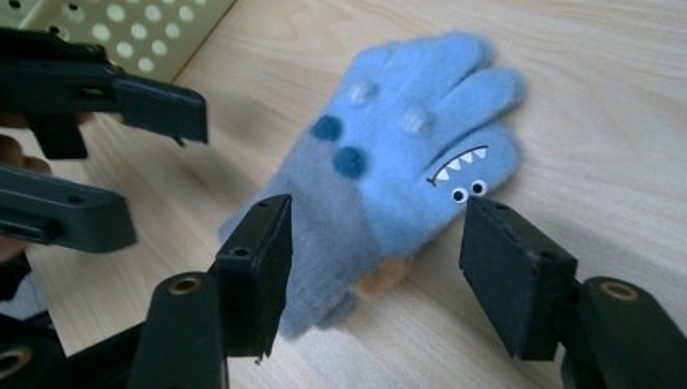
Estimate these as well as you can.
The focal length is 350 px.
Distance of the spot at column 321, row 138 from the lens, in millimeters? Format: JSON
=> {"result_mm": 147}
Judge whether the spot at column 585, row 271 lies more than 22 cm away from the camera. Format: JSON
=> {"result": false}
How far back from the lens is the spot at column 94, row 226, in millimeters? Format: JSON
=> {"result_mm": 98}
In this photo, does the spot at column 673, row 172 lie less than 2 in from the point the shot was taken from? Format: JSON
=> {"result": false}
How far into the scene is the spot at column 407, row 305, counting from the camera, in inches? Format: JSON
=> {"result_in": 5.3}
